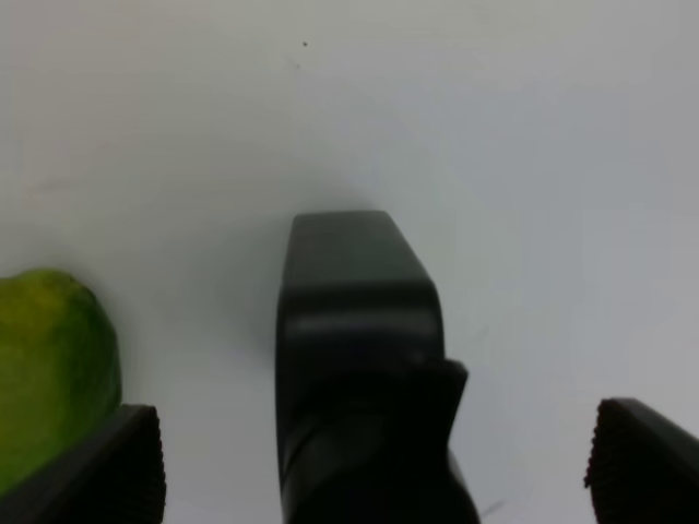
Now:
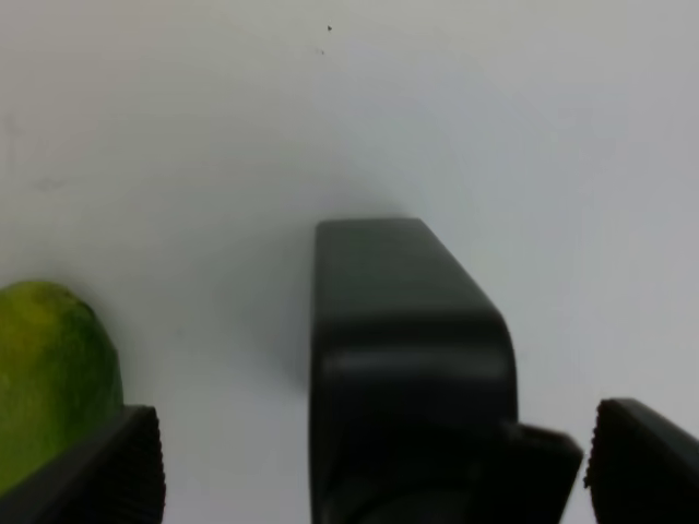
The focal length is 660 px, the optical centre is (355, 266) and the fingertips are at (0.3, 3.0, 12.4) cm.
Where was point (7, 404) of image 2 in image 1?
[21, 373]
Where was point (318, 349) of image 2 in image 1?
[282, 314]
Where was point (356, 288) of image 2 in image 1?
[316, 262]
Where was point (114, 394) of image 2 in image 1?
[113, 371]
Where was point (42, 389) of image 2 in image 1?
[50, 361]
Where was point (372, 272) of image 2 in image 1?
[334, 251]
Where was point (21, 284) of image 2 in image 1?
[31, 271]
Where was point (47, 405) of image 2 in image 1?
[55, 375]
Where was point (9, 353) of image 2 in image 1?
[21, 329]
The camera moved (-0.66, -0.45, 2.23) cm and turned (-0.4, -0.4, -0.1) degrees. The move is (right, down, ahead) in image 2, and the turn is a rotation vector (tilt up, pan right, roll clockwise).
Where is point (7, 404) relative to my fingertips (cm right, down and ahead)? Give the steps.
In image 1: (21, 373)
Lens distortion: small
With the camera's turn undone = (21, 373) rotated by (0.4, 0.4, 0.1) degrees = (27, 367)
Disparity in y = 367 - 404 = -37 px
Pixels from centre = 367 - 266 = 101 px
Depth = (focal length · move down - pixels from centre · move ahead) / disparity = (660 · (-0.45) - 101 · 2.23) / (-37) = (-297 - 225.23) / (-37) = -522.23 / (-37) = 14.1 cm
Right of the camera = (x - centre x) · depth / focal length = (7 - 355) · 14.1 / 660 = -7.4 cm
Down from the camera = (y - centre y) · depth / focal length = (404 - 266) · 14.1 / 660 = 2.9 cm
From the fingertips = (right, down, depth) - fingertips = (-7.4, 2.9, 14.1) - (0.3, 3.0, 12.4) = (-7.7, -0.1, 1.7) cm
Between the fingers? no
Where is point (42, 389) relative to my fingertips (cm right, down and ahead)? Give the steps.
In image 1: (50, 361)
Lens distortion: small
With the camera's turn undone = (50, 361) rotated by (0.4, 0.4, 0.1) degrees = (56, 355)
Disparity in y = 355 - 389 = -34 px
Pixels from centre = 355 - 266 = 89 px
Depth = (focal length · move down - pixels from centre · move ahead) / disparity = (660 · (-0.45) - 89 · 2.23) / (-34) = (-297 - 198.47) / (-34) = -495.47 / (-34) = 14.6 cm
Right of the camera = (x - centre x) · depth / focal length = (42 - 355) · 14.6 / 660 = -6.9 cm
Down from the camera = (y - centre y) · depth / focal length = (389 - 266) · 14.6 / 660 = 2.7 cm
From the fingertips = (right, down, depth) - fingertips = (-6.9, 2.7, 14.6) - (0.3, 3.0, 12.4) = (-7.2, -0.3, 2.2) cm
Between the fingers? no
